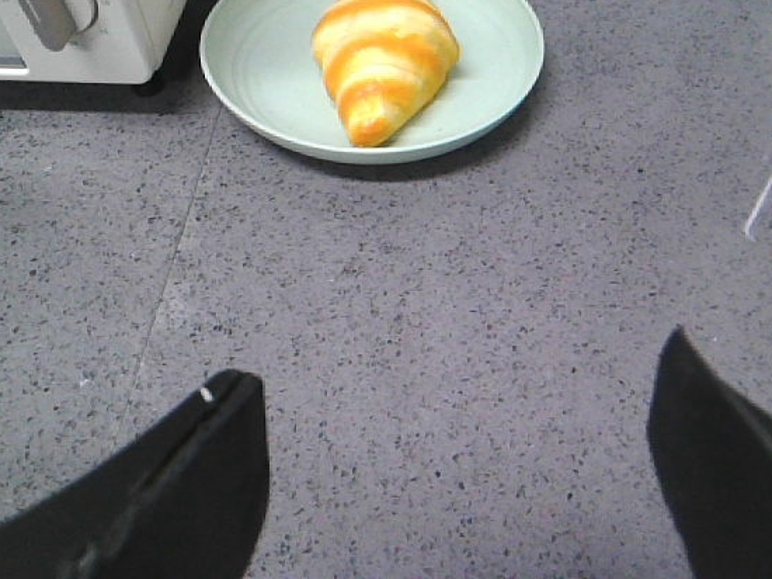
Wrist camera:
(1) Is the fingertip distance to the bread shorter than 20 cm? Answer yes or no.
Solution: No
